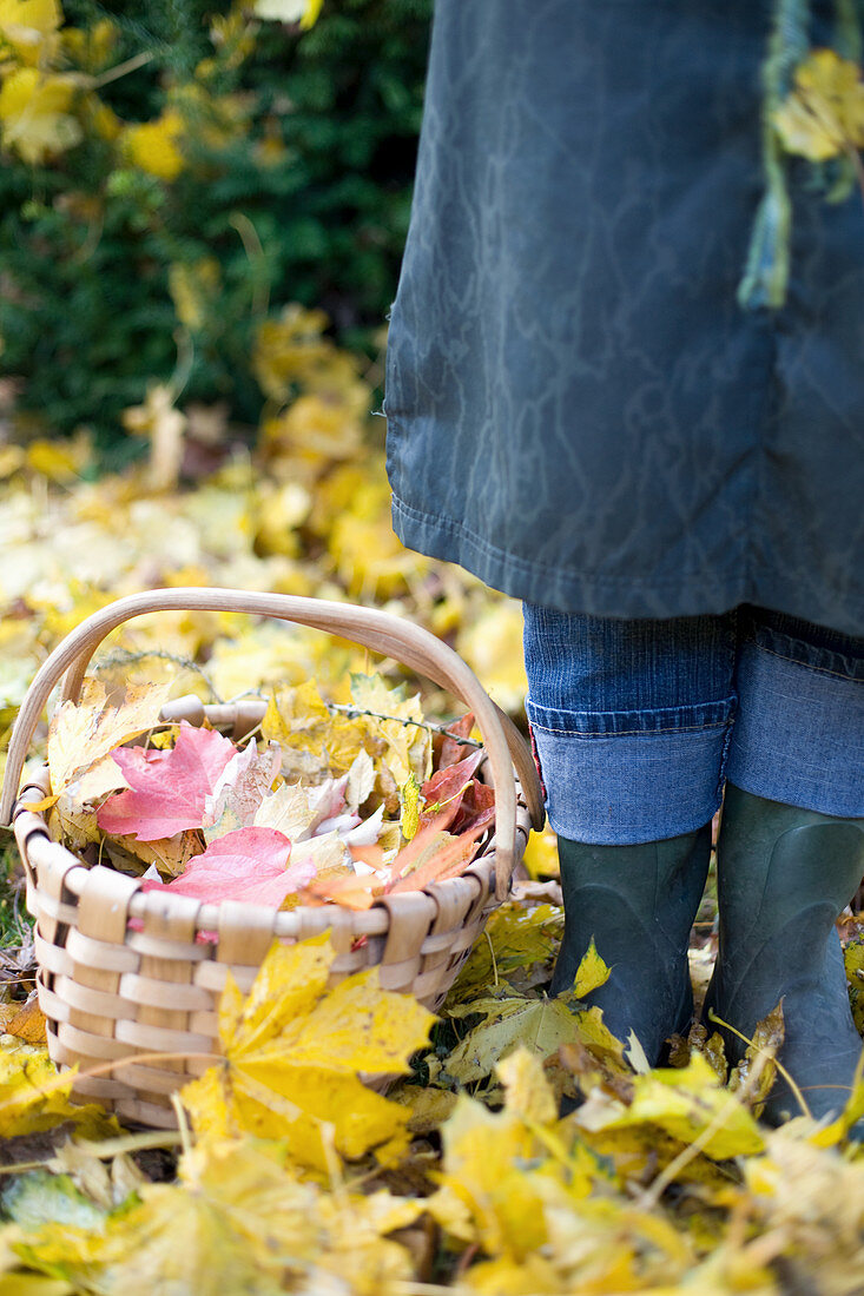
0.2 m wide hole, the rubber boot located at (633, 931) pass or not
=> yes
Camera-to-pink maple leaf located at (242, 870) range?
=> It's about 1.24 m away.
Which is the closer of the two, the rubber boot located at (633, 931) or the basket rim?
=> The basket rim is the nearer one.
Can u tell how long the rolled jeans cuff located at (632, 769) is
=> 0.16 m, roughly.
